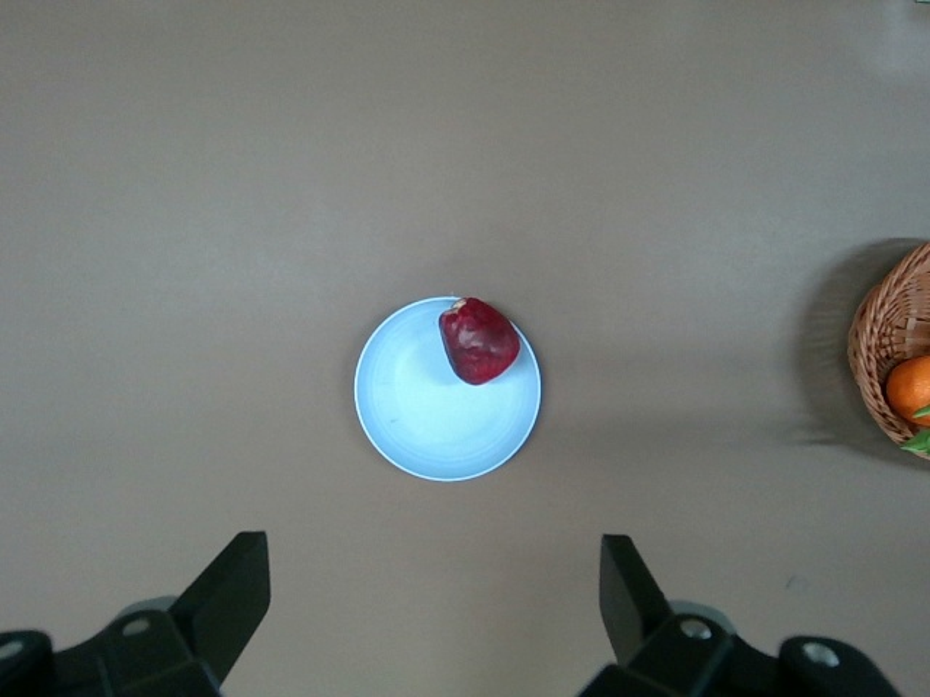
(1) how much sideways and how much vertical for the gripper to target the apple
(in cm) Answer in JSON. Use signs: + is right and down.
Solution: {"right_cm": 2, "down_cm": -5}
(2) tcp to the apple along the approach axis, how far
(in cm) Answer in JSON.
Solution: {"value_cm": 38}
